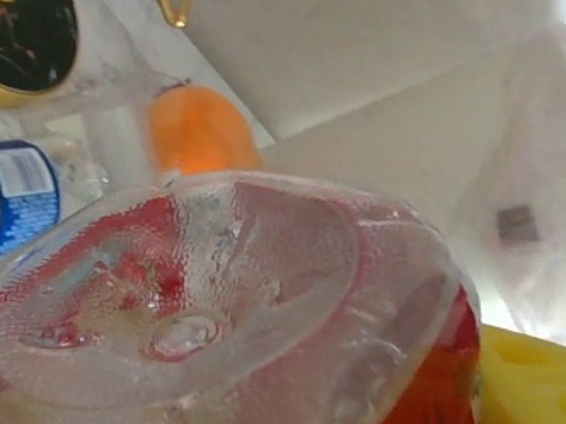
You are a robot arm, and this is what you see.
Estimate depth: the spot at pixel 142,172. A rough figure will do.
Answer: Roughly 40 cm
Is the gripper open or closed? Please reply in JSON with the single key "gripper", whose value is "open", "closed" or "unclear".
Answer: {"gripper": "unclear"}
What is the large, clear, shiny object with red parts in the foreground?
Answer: A plastic bottle or container
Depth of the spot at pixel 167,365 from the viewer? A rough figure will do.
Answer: Roughly 7 cm
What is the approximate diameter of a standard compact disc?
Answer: 12 centimetres
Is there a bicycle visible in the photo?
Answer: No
